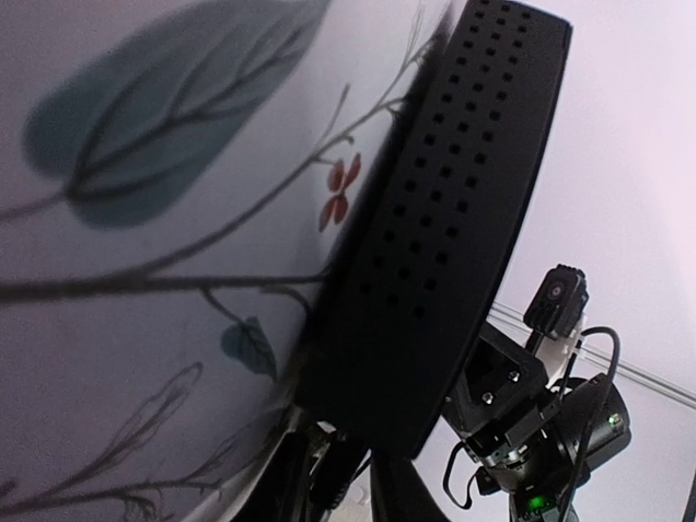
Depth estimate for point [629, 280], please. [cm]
53.3 centimetres

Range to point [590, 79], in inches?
13.2 inches

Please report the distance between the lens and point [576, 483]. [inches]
9.0 inches

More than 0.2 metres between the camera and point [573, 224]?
Yes

